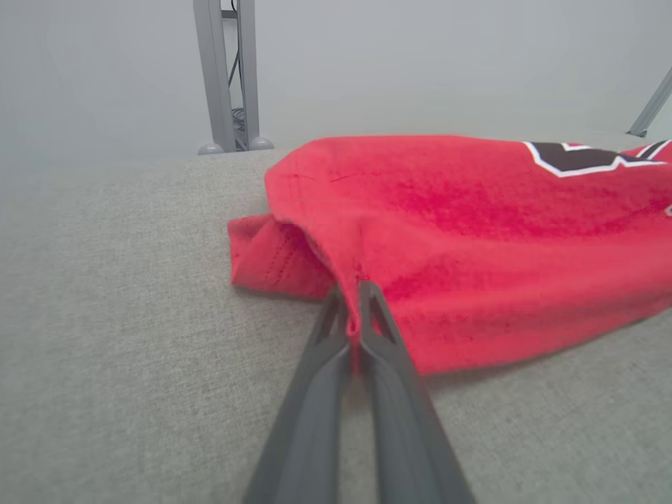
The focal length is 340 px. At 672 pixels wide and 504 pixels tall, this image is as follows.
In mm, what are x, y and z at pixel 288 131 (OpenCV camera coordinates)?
(-77, -198, 584)

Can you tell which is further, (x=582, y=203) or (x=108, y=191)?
(x=108, y=191)

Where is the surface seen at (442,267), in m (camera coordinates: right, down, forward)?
(0.046, 0.007, 0.146)

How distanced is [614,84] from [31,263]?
1029mm

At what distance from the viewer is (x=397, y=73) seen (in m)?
0.571

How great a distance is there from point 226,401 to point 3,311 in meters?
0.106

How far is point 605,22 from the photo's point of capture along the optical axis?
2.025ft

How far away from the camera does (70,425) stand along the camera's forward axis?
0.113 m

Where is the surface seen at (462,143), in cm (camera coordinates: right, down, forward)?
(6.7, -5.7, 18.0)

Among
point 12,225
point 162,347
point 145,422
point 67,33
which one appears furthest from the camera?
point 67,33

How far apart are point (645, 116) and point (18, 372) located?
121.9 centimetres

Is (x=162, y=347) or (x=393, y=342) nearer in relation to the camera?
(x=393, y=342)

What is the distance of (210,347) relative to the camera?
13.8cm

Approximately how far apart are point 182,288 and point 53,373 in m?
0.055

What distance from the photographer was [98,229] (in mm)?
192

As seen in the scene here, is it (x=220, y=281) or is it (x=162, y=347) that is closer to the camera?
(x=162, y=347)

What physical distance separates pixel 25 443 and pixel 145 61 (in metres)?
0.473

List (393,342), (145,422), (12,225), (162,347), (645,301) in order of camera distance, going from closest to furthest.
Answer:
(393,342)
(145,422)
(162,347)
(645,301)
(12,225)

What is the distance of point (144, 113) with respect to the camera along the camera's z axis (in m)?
0.488

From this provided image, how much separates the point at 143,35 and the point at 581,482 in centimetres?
56.4

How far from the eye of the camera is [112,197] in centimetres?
22.0

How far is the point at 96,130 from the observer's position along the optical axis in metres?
0.481

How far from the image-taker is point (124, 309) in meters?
0.149
